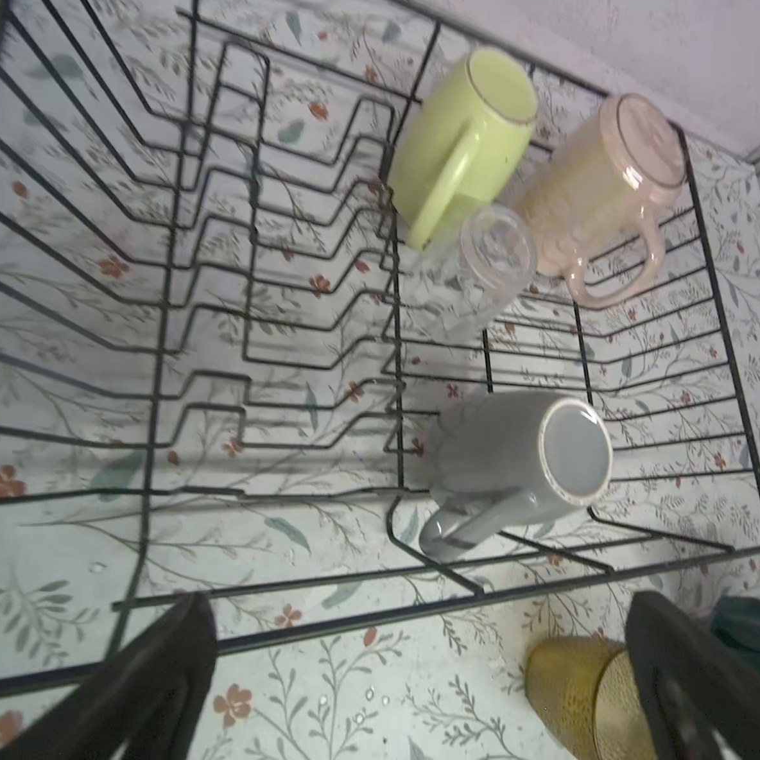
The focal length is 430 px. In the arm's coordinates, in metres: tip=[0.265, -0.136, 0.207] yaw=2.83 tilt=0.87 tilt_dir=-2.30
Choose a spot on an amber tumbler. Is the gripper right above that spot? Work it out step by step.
Amber tumbler: at (575, 696)
Going straight down, the gripper lands at: (295, 552)
Error right in the picture ≈ 0.163 m
Error up in the picture ≈ -0.079 m
Picture right, in the arm's axes = (cos(yaw), sin(yaw)) = (cos(2.83), sin(2.83)) = (-0.952, 0.307)
Picture up, in the arm's axes = (-sin(yaw), cos(yaw)) = (-0.307, -0.952)
Move = error right × picture right + error up × picture up = 0.163 × (-0.952, 0.307) + (-0.079) × (-0.307, -0.952) = (-0.131, 0.125) m
Goal = tip + move = (0.265, -0.136) + (-0.131, 0.125) = (0.134, -0.011) m
Distance to move = √((-0.131)² + 0.125²) = 0.181 m
Lined up (within 0.02 m)? 0.181 ≥ 0.02, so no
